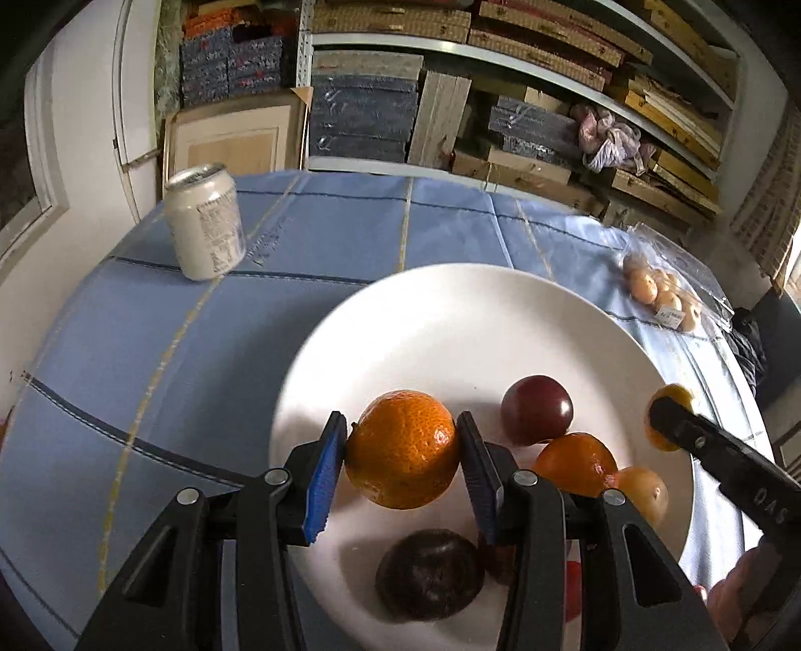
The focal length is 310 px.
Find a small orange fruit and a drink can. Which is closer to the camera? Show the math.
Small orange fruit: at (401, 450), depth ≈ 9.7 cm
Drink can: at (201, 207), depth ≈ 17.5 cm
Compare the depths: 9.7 < 17.5
Answer: small orange fruit
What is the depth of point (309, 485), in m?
0.073
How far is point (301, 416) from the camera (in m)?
0.131
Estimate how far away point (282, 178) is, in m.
0.372
